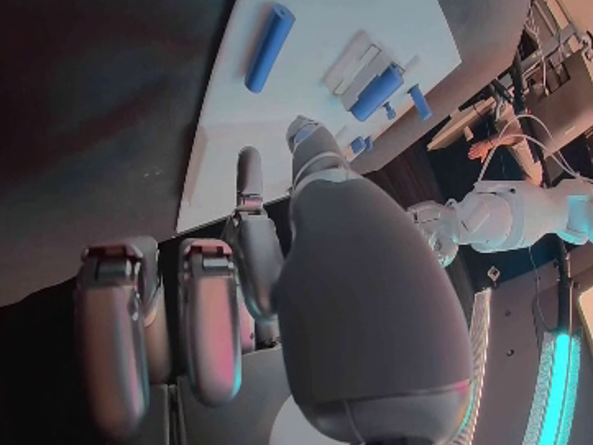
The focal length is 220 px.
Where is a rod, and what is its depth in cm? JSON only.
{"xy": [270, 48], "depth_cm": 11.5}
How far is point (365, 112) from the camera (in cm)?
21.6
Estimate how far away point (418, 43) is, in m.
0.190
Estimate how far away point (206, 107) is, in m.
0.149
